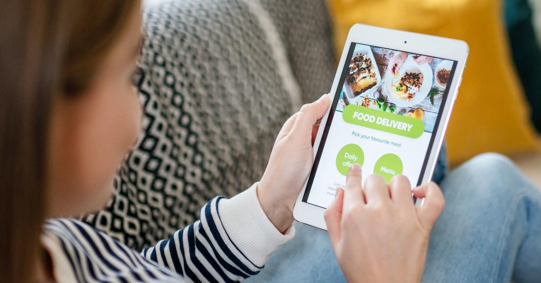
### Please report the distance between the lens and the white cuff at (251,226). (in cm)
57.7 centimetres

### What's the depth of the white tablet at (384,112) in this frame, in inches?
23.7 inches

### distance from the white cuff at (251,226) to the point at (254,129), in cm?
22.4 centimetres

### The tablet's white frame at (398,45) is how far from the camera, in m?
0.615 metres

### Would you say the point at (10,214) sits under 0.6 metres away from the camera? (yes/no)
Yes

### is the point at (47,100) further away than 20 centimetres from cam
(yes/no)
Yes

